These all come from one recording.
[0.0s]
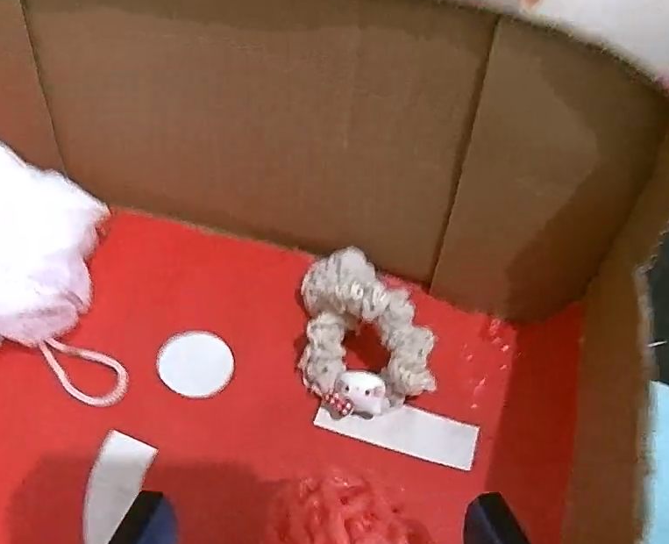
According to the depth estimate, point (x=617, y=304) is 17.8 centimeters from the camera.
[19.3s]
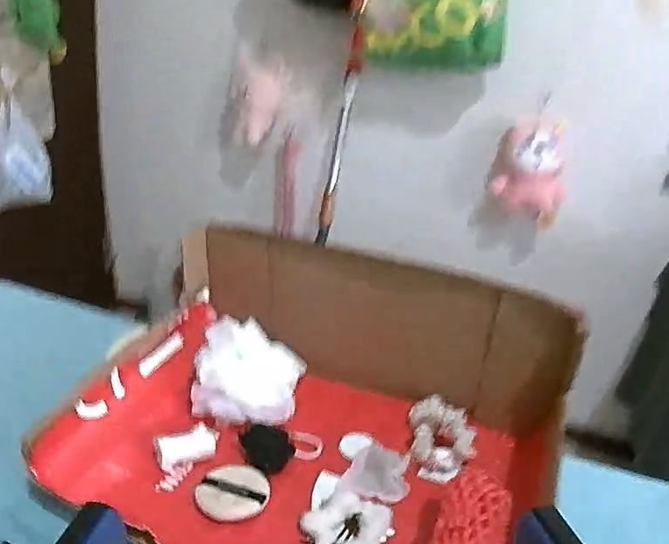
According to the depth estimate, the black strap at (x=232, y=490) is 36.5 centimeters from the camera.
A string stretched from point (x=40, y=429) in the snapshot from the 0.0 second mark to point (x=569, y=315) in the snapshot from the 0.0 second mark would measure 23.0 centimeters.
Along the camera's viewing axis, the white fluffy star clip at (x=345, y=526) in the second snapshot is 35.3 centimeters out.
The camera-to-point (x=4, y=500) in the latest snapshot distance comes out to 34.8 centimeters.
